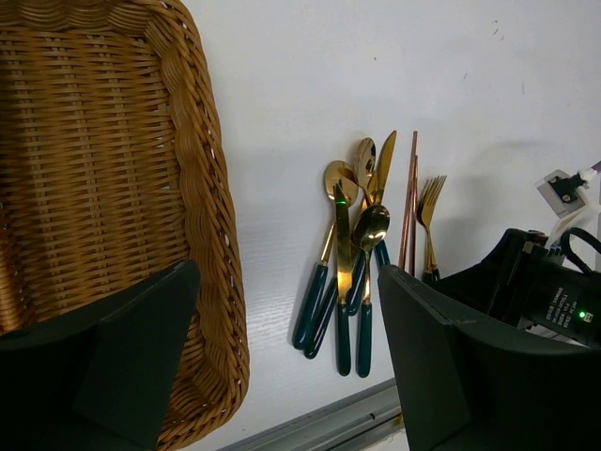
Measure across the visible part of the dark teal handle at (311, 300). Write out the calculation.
Actual span ≈ 8.1 cm
Endpoints: (297, 349), (322, 265)
Apparent span = √((322 − 297)² + (349 − 265)²) = 88 px
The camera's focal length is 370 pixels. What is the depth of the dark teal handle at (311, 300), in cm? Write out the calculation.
Distance from the camera = focal length × actual span ÷ apparent span = 370 × 8.1 ÷ 88 = 34.1 cm
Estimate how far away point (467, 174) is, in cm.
44.7
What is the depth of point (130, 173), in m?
0.26
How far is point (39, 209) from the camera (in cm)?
23.7
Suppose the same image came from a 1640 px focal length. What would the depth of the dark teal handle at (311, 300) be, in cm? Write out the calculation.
Distance from the camera = focal length × actual span ÷ apparent span = 1640 × 8.1 ÷ 88 = 151.0 cm
